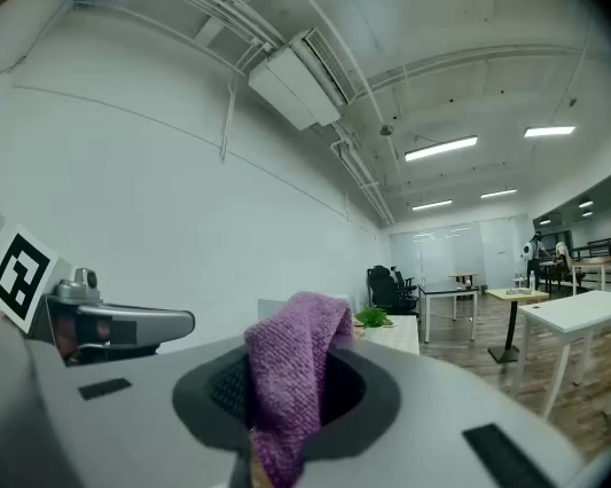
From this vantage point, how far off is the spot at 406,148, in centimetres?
Approximately 329.6 centimetres
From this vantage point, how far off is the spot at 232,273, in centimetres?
Approximately 113.5 centimetres
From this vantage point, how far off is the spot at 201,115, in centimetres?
Approximately 102.7 centimetres
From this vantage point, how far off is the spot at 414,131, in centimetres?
Approximately 277.5 centimetres
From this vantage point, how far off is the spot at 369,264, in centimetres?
Approximately 424.0 centimetres
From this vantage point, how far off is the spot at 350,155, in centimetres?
Approximately 237.9 centimetres
